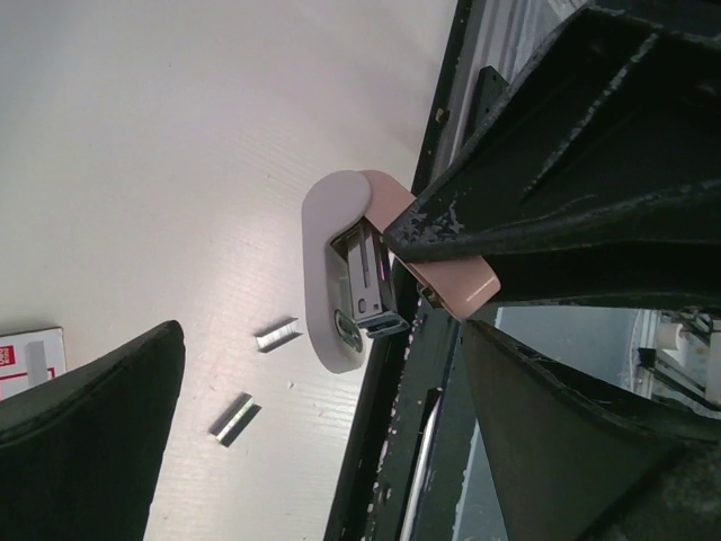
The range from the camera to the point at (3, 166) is 0.241 m.
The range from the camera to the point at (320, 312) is 0.147 m.
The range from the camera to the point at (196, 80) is 0.312 m.
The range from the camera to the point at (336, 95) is 0.390 m.
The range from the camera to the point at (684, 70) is 0.112 m.
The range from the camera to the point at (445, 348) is 0.471 m.
